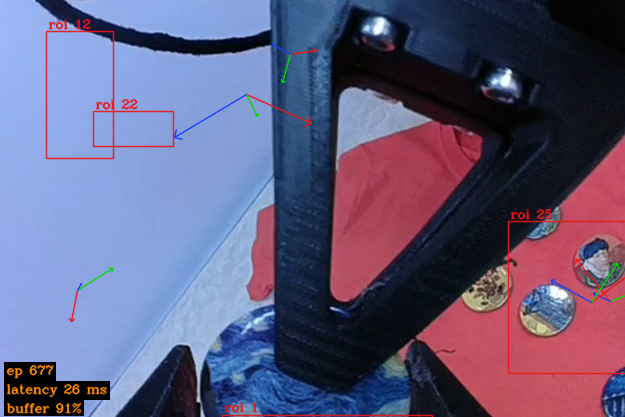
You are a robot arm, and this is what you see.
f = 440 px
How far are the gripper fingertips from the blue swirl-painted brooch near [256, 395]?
1.6 centimeters
